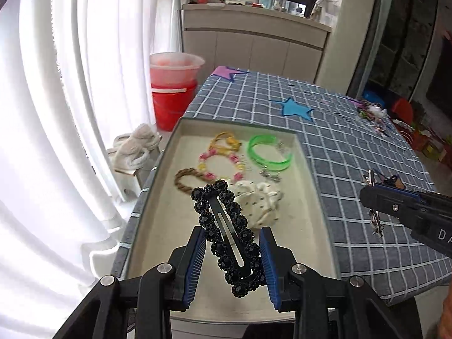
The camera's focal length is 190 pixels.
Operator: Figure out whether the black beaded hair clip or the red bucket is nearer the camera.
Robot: Weighing the red bucket against the black beaded hair clip for camera distance, the nearer is the black beaded hair clip.
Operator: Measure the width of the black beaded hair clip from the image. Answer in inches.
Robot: The breadth of the black beaded hair clip is about 1.1 inches.
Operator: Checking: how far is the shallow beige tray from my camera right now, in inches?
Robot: In this image, the depth of the shallow beige tray is roughly 8.9 inches.
